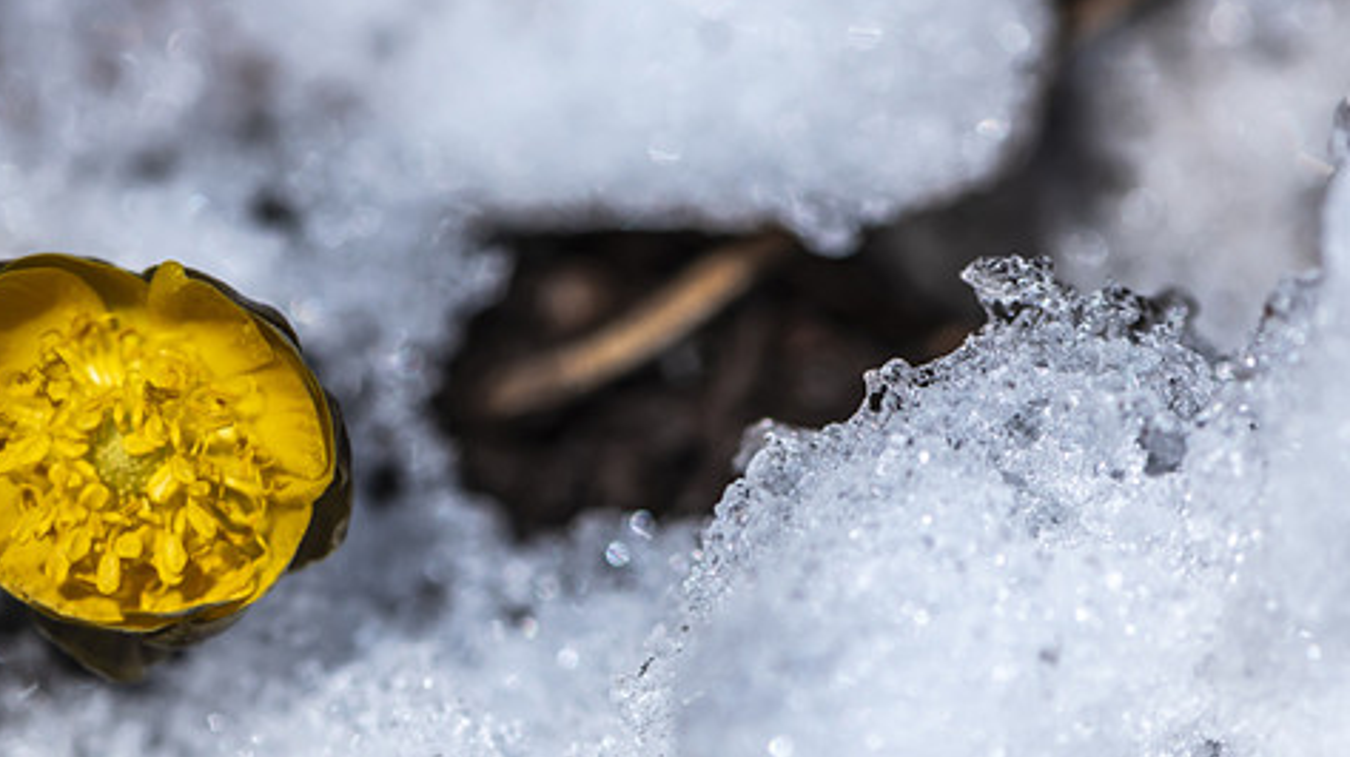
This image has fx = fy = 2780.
The adonis amurensis flower @ column 126, row 451 vs the brown twig @ column 633, row 331: is the first one farther from the camera? Answer in JSON.
=> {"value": false}
depth check: the point at column 391, row 527 vs the flower center, which is farther
Answer in JSON.
=> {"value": "point at column 391, row 527"}
From the camera's point of view, is the point at column 317, row 610 more than 0.4 m away? Answer in JSON.
=> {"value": false}
Depth reading at the point at column 684, row 308? Use m. Answer in JSON.
=> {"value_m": 0.200}
Need depth of the point at column 702, row 396 from the camera. Use m. Answer in JSON.
=> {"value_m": 0.199}
